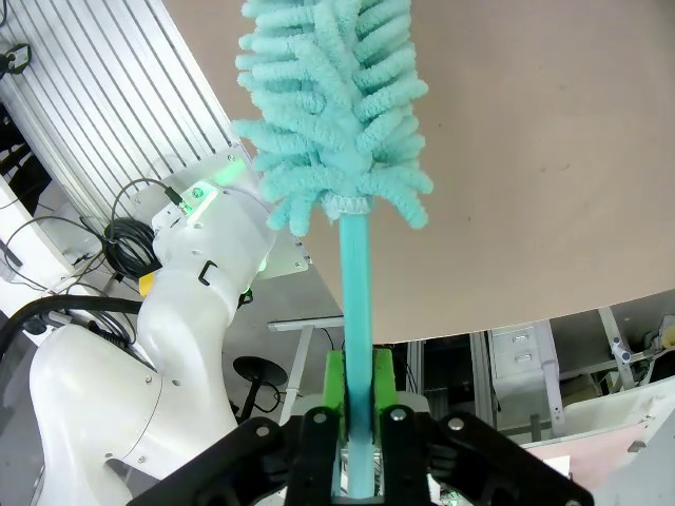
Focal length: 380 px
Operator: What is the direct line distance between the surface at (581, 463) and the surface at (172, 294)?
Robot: 56.6 in.
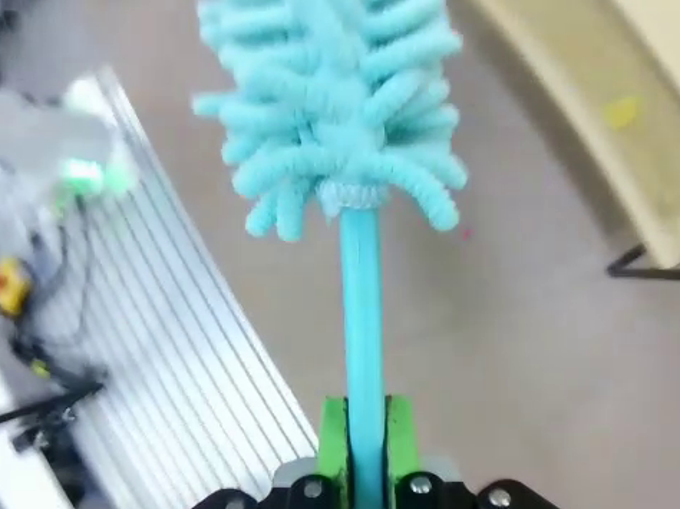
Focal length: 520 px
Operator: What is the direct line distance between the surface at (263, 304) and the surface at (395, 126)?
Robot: 20.3 in.
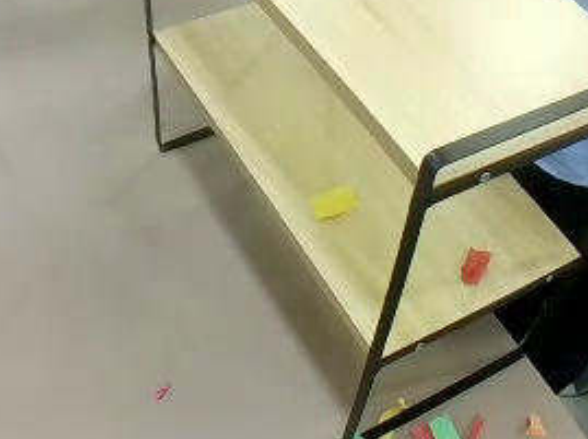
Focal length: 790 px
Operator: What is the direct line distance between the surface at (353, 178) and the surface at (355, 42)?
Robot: 7.4 in.
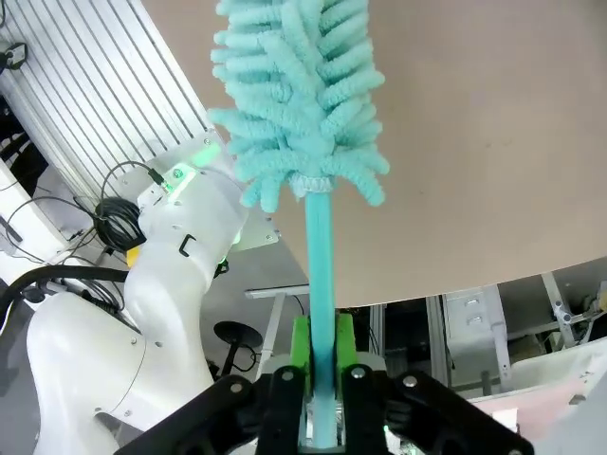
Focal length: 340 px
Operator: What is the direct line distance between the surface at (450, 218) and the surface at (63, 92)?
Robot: 26.0 in.
